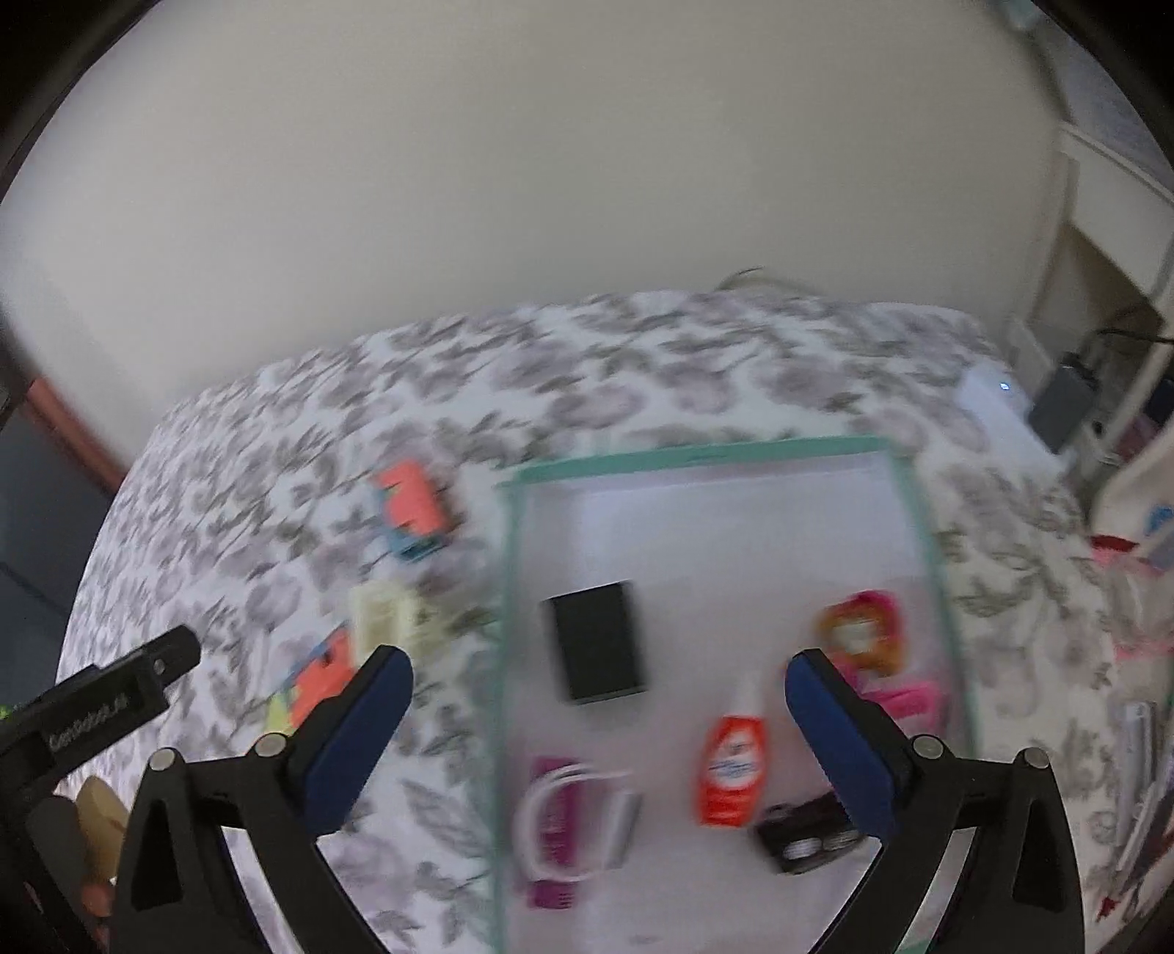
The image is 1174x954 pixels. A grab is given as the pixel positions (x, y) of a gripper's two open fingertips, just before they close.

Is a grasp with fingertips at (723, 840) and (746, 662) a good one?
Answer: Yes

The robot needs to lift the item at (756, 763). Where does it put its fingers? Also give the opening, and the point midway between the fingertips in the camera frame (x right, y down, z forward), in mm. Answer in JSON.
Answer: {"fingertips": [[680, 748], [785, 752]], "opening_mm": 50, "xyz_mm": [64, 108, 183]}

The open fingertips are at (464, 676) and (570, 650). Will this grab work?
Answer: No

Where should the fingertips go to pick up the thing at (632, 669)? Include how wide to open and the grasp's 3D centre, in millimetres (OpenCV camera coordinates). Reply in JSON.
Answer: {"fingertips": [[543, 663], [663, 639]], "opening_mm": 61, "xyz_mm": [4, 67, 217]}

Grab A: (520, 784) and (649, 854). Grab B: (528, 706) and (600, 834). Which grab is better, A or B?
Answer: A

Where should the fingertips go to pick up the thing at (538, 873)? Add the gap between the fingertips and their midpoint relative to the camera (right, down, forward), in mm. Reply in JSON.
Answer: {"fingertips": [[540, 757], [624, 879]], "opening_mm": 73, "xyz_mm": [-6, 139, 174]}

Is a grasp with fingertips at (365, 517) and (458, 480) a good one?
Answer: Yes

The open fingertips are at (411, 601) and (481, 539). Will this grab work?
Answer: No

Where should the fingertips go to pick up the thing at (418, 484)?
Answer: [[374, 534], [450, 491]]

